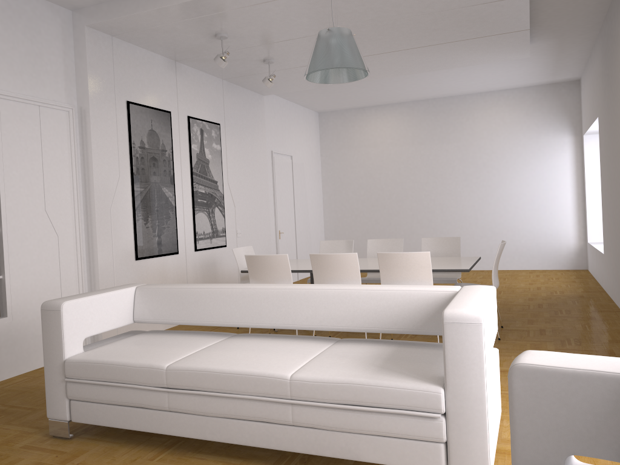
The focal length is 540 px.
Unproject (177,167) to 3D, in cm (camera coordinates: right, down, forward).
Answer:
(-168, -68, 677)

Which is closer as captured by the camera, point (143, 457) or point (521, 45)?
point (143, 457)

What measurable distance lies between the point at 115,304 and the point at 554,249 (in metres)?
8.80

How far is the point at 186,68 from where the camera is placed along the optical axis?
23.1 ft

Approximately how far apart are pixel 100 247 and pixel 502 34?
17.0 ft

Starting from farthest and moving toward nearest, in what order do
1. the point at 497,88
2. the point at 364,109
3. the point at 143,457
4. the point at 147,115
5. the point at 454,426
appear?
the point at 364,109, the point at 497,88, the point at 147,115, the point at 143,457, the point at 454,426

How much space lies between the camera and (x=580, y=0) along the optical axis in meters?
5.91

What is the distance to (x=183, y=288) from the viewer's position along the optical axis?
12.1ft

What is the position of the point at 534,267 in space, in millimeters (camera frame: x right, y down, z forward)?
(4310, 894, 10286)

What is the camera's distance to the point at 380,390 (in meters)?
2.48

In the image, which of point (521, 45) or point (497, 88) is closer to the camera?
point (521, 45)

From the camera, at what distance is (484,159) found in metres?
10.6

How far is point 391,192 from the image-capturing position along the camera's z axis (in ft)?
37.1

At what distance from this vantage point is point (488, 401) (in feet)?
7.61

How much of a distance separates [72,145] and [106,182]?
487mm

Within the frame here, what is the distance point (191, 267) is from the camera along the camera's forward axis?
6958mm

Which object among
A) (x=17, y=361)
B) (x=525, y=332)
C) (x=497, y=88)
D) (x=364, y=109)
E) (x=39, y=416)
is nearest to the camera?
(x=39, y=416)

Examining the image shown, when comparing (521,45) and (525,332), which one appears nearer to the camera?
(525,332)

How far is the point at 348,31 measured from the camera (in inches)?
143

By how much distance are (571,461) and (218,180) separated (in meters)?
6.47

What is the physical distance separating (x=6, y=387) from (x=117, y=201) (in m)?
2.11

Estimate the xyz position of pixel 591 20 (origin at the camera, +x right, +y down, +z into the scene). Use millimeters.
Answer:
(3474, -2470, 6617)

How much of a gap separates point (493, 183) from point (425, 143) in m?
1.56
